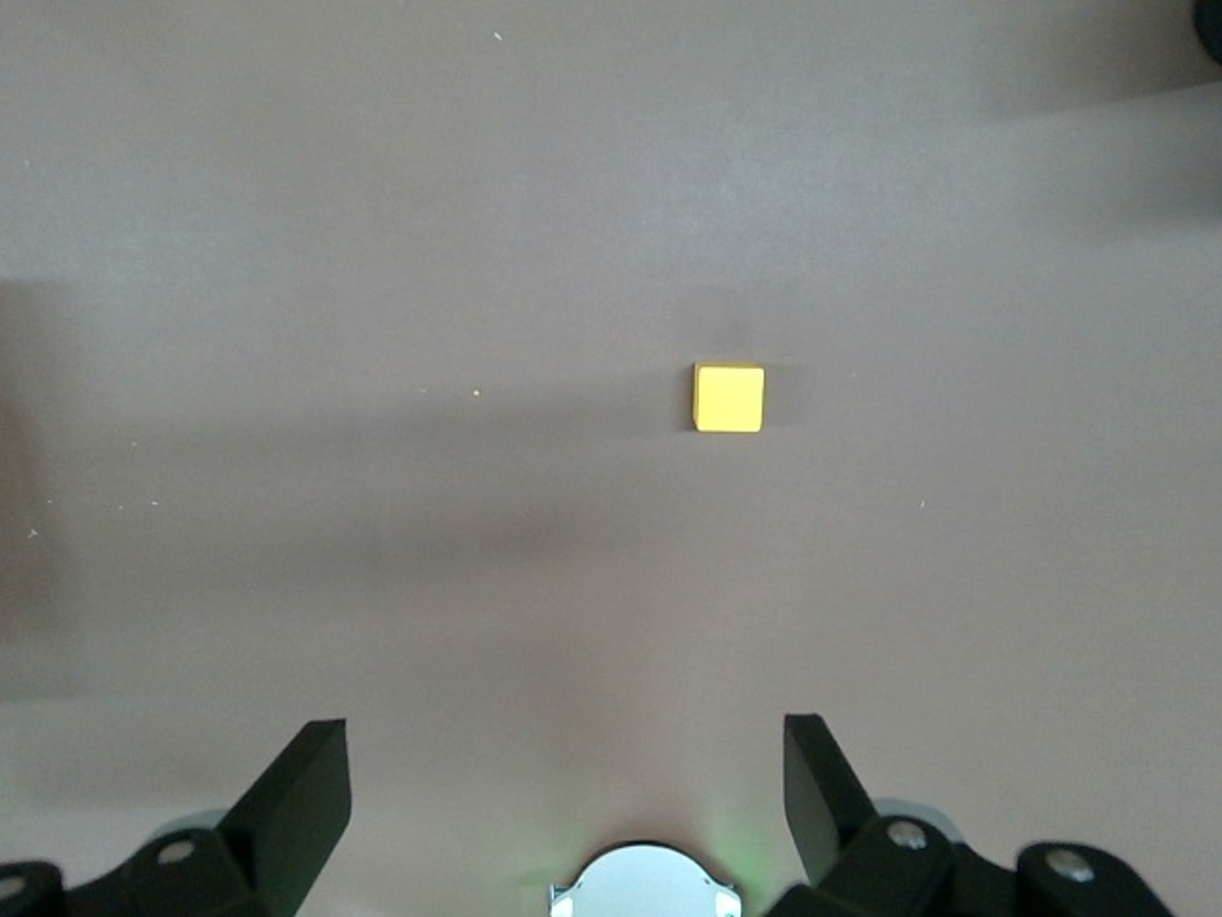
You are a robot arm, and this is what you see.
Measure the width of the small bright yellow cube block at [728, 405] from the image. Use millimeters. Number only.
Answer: 52
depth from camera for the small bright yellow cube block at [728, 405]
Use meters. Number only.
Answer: 0.569
